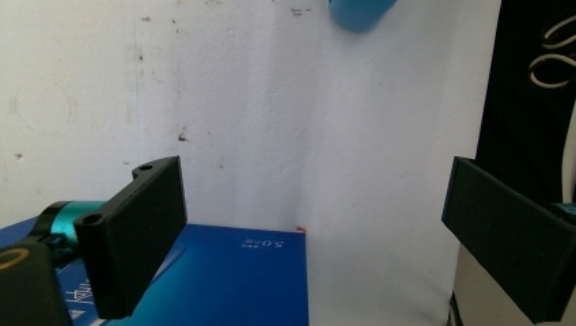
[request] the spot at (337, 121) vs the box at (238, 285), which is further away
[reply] spot at (337, 121)
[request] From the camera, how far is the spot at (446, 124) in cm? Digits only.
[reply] 24.8
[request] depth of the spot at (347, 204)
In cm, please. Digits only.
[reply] 26.1
